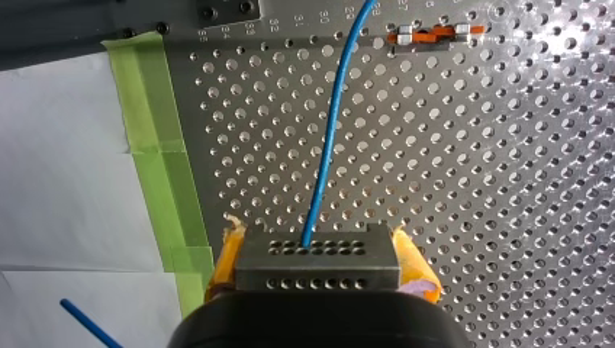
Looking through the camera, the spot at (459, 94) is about 34.6 cm away.
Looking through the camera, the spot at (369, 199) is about 38.0 cm away.
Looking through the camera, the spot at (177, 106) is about 37.6 cm away.
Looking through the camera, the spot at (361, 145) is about 37.1 cm away.
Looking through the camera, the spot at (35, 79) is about 38.5 cm away.
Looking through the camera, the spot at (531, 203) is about 36.5 cm away.
